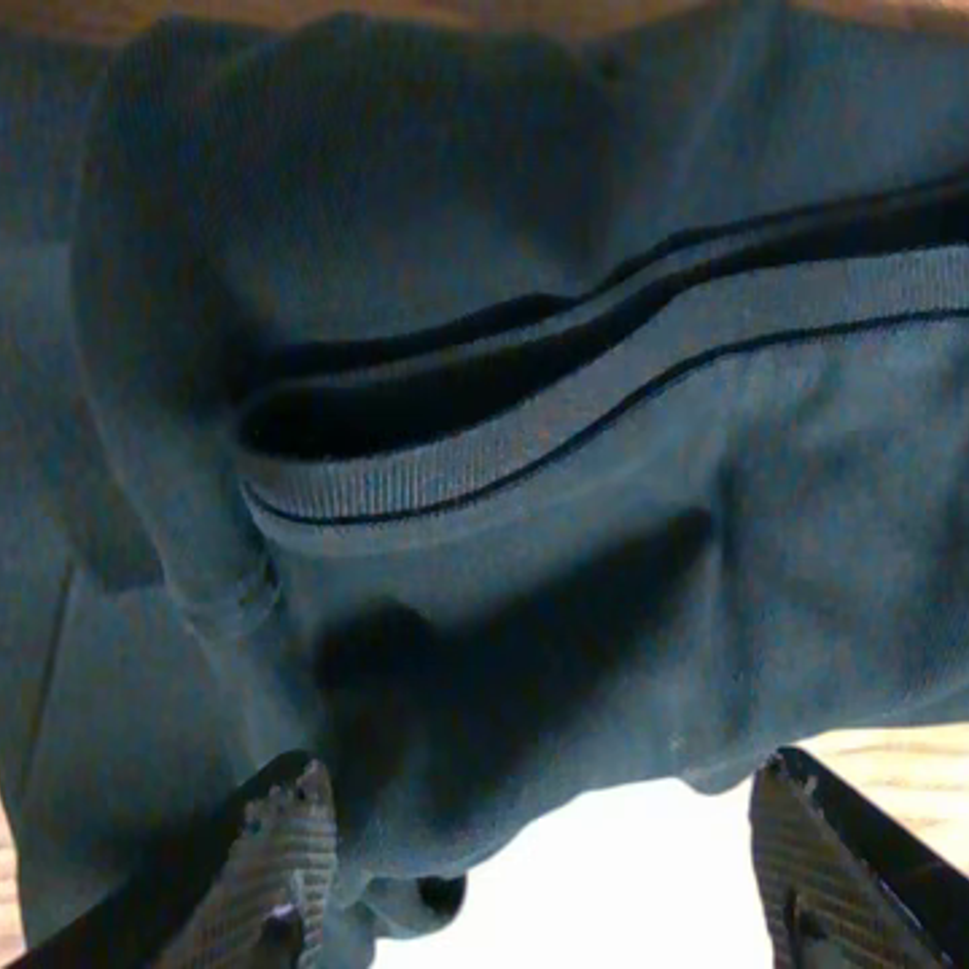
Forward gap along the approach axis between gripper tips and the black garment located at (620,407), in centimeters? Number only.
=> 6.4
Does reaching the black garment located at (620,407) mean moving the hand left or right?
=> right
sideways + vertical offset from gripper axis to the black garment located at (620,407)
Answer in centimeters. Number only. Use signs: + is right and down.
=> 1.3, -2.1
